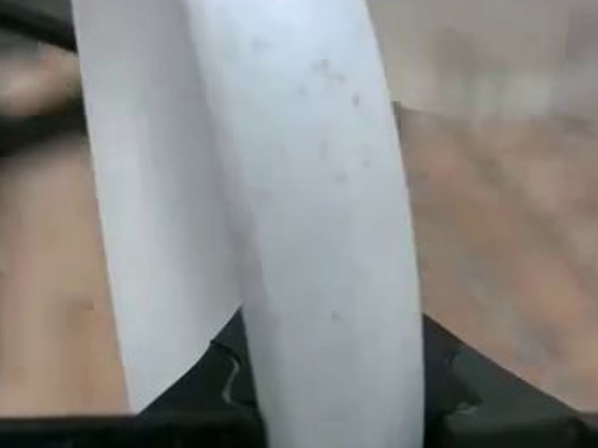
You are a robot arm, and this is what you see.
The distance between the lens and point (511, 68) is 375 millimeters.
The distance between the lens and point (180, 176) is 172 millimeters.
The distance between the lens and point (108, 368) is 411 millimeters.
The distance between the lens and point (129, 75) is 171 millimeters.
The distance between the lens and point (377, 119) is 60 millimeters.
